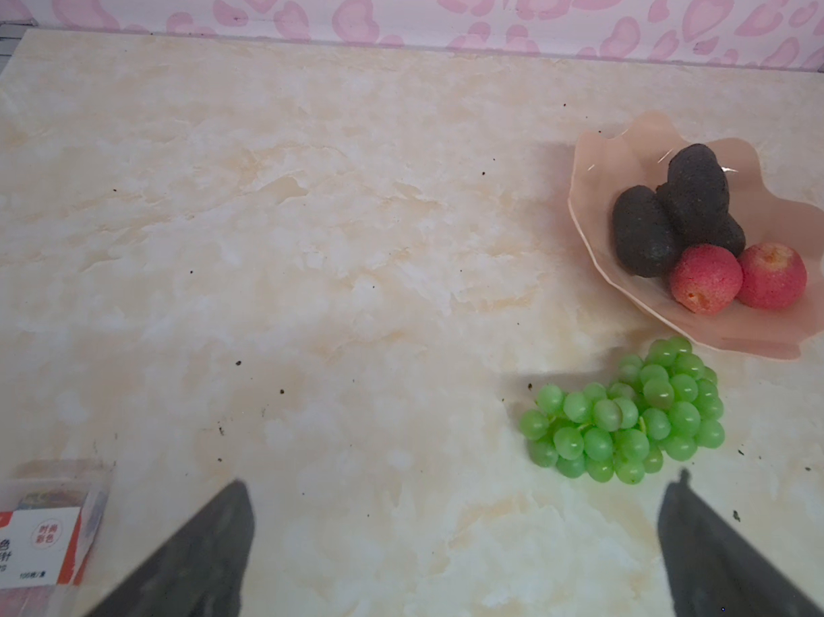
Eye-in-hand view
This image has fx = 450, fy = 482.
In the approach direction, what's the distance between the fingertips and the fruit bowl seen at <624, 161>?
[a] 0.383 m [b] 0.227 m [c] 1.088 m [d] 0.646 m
[a]
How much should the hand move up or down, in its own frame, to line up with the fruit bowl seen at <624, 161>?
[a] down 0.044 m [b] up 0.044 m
[a]
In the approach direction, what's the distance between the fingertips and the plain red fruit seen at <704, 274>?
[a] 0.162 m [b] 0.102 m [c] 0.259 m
[c]
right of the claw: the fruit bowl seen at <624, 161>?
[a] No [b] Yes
[b]
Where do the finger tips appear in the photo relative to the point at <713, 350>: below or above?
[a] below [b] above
[a]
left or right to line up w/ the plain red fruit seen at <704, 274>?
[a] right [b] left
[a]
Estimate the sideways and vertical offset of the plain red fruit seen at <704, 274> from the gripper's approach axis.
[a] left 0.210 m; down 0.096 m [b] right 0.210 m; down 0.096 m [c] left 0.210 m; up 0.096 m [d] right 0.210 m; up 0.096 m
[b]
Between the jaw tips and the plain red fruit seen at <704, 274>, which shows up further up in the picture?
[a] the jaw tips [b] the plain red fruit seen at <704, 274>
[b]
